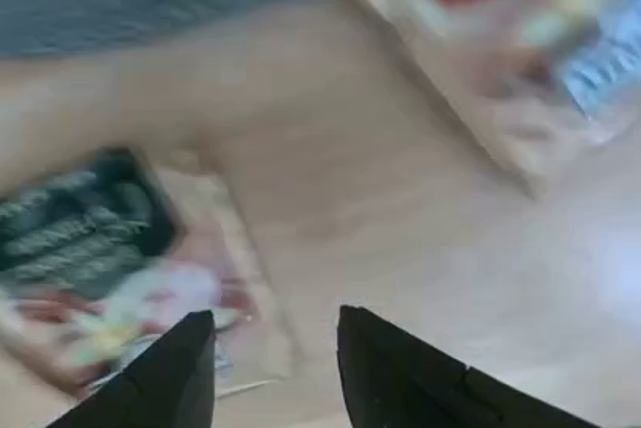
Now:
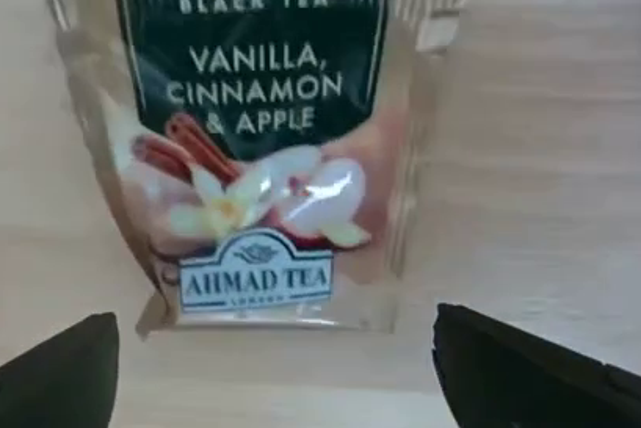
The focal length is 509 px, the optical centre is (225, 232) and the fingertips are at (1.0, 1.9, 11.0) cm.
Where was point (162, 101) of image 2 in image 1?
[15, 280]
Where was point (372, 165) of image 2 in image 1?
[210, 261]
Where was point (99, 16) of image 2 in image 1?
out of view
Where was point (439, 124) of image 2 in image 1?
[245, 215]
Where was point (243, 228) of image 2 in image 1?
[131, 341]
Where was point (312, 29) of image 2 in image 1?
[98, 195]
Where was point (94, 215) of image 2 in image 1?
[13, 372]
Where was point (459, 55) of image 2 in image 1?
[229, 160]
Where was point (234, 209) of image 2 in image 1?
[117, 330]
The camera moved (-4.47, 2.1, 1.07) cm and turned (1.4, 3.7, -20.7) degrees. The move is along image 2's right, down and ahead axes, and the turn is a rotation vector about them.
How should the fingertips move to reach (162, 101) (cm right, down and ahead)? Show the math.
In image 1: (15, 280)
Lens distortion: small
Without the rotation = (15, 280) rotated by (-1.4, -3.7, 20.7) degrees = (-30, 208)
Parallax in x = -30 - 162 = -192 px
Pixels from centre = -30 - 225 = -255 px
Depth = (focal length * move right - pixels from centre * move ahead) / parallax = (509 * (-4.47) - (-255) * 1.07) / (-192) = (-2275.23 - (-272.85)) / (-192) = -2002.38 / (-192) = 10.4 cm
Right of the camera = (x - centre x) * depth / focal length = (162 - 225) * 10.4 / 509 = -1.3 cm
Down from the camera = (y - centre y) * depth / focal length = (101 - 232) * 10.4 / 509 = -2.7 cm
From the fingertips = (right, down, depth) - fingertips = (-1.3, -2.7, 10.4) - (1.0, 1.9, 11.0) = (-2.3, -4.6, -0.6) cm
If I closed now, would that point be between the fingertips? no
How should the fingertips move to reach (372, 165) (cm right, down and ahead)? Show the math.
In image 1: (210, 261)
Lens distortion: small
Without the rotation = (210, 261) rotated by (-1.4, -3.7, 20.7) degrees = (166, 260)
Parallax in x = 166 - 372 = -206 px
Pixels from centre = 166 - 225 = -59 px
Depth = (focal length * move right - pixels from centre * move ahead) / parallax = (509 * (-4.47) - (-59) * 1.07) / (-206) = (-2275.23 - (-63.13)) / (-206) = -2212.1 / (-206) = 10.7 cm
Right of the camera = (x - centre x) * depth / focal length = (372 - 225) * 10.7 / 509 = 3.1 cm
Down from the camera = (y - centre y) * depth / focal length = (165 - 232) * 10.7 / 509 = -1.4 cm
From the fingertips = (right, down, depth) - fingertips = (3.1, -1.4, 10.7) - (1.0, 1.9, 11.0) = (2.1, -3.3, -0.3) cm
If I closed now, would that point be between the fingertips? no
